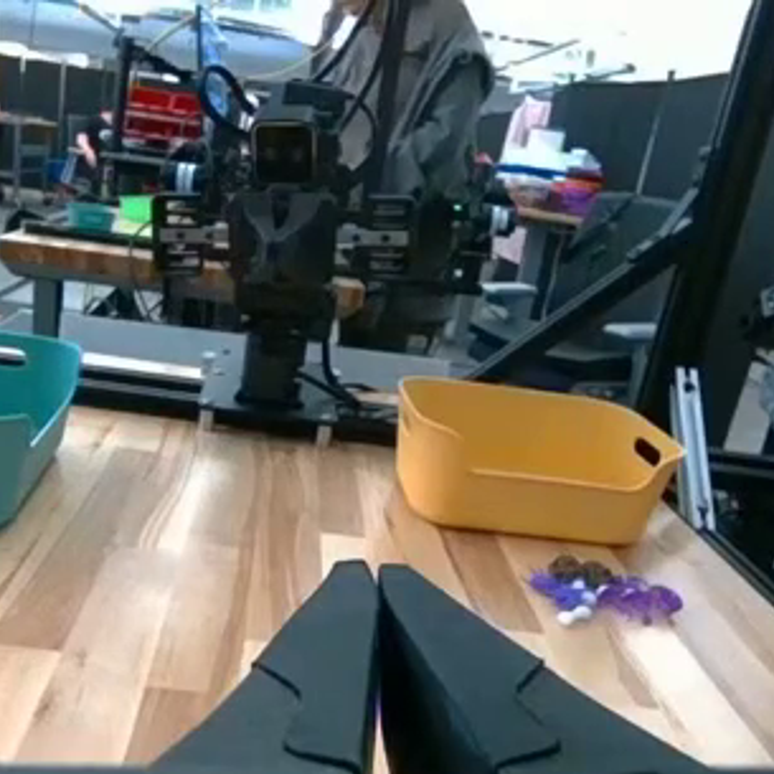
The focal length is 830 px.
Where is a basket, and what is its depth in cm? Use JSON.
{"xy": [508, 440], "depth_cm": 72.0}
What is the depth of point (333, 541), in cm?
57.1
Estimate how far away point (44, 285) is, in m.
1.794
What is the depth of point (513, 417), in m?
0.715
